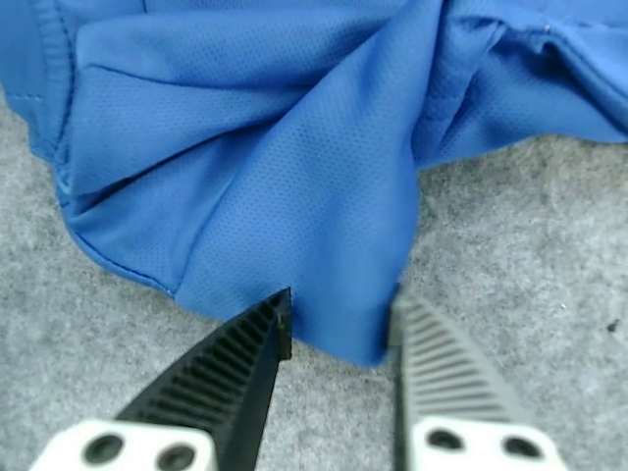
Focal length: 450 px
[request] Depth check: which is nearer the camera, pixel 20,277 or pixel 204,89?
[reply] Pixel 204,89
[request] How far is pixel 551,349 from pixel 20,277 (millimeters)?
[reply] Roughly 181 millimeters
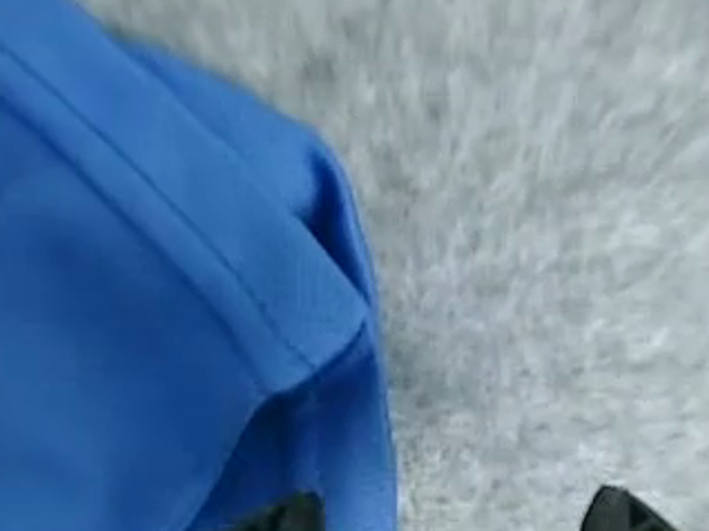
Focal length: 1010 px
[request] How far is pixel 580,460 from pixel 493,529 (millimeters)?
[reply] Roughly 17 millimeters
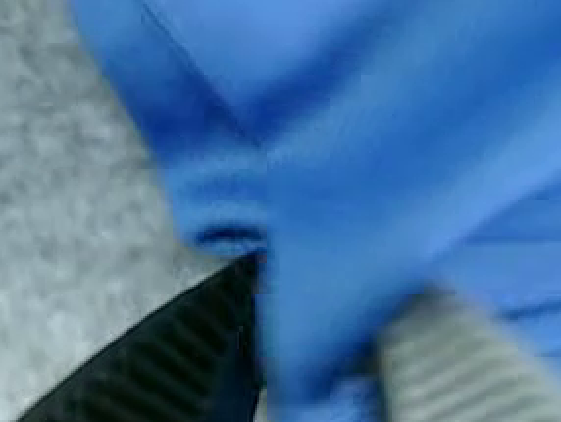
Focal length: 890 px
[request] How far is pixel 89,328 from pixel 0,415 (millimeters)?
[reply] Roughly 19 millimeters
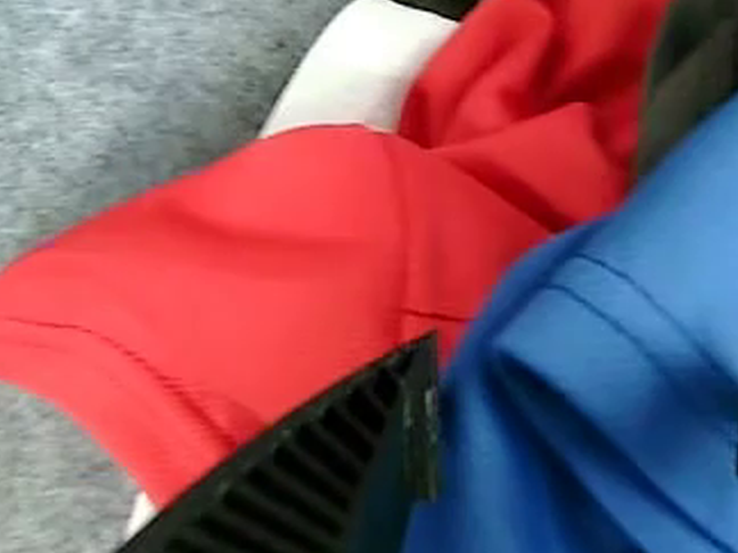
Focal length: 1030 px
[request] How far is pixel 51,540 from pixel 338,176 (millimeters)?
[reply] Roughly 96 millimeters
